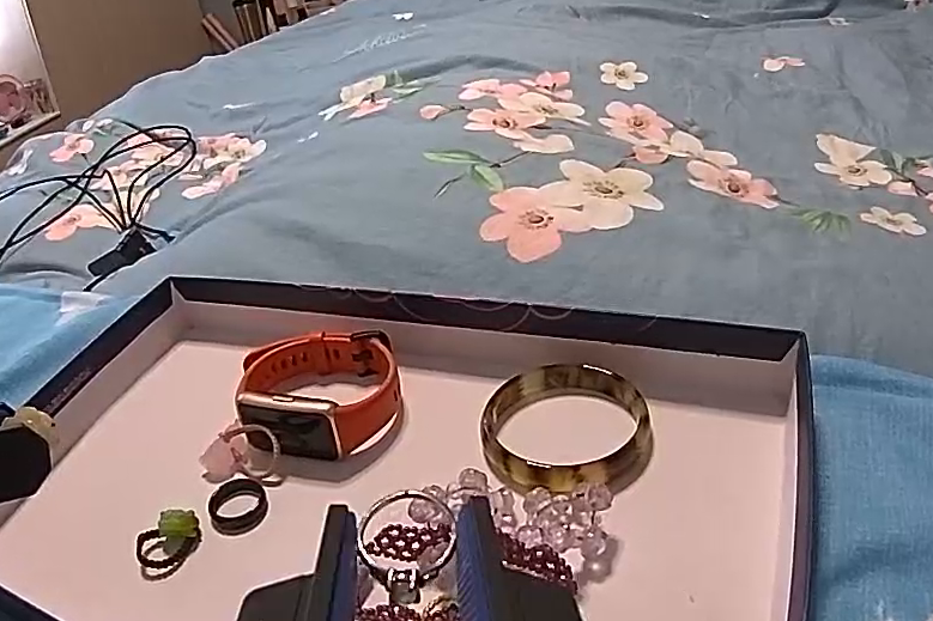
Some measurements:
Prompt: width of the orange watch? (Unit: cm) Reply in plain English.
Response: Around 6.3 cm, I'd say.

